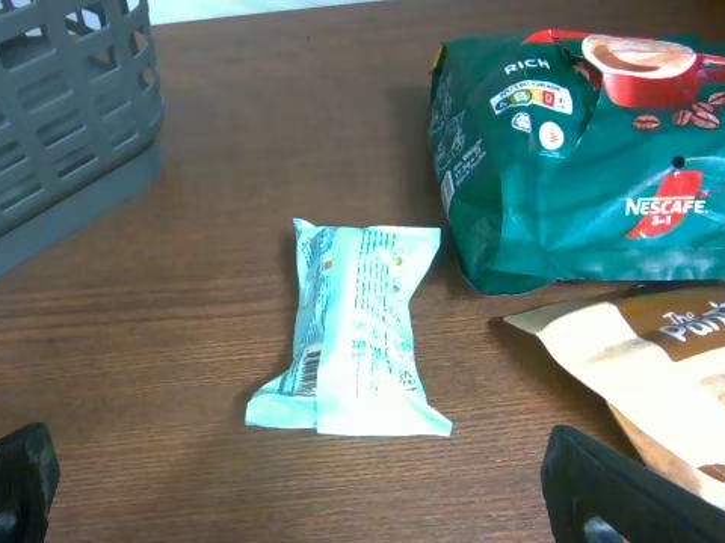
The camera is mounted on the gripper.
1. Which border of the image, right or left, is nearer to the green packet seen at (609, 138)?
right
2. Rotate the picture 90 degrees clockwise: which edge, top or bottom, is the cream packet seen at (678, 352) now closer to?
bottom
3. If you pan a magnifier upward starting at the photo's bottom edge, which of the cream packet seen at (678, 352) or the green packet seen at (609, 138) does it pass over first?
the cream packet
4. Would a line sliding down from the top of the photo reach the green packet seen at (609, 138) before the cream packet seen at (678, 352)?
yes
